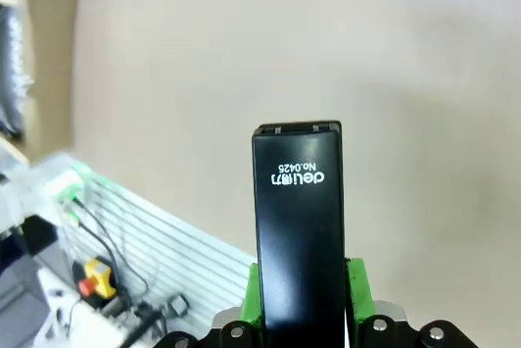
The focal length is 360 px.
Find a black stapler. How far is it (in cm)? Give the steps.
Position in the image: (299, 238)
Endpoints: (260, 267), (345, 264)
Span in the image = sqrt((345 - 260)^2 + (267 - 264)^2) = 85 px
True span ≈ 2.7 cm
Distance from the camera = focal length * true span / span in the image = 360 * 2.7 / 85 = 11.4 cm
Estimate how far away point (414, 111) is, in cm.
26.5
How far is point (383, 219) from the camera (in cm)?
32.0
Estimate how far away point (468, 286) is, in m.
0.311
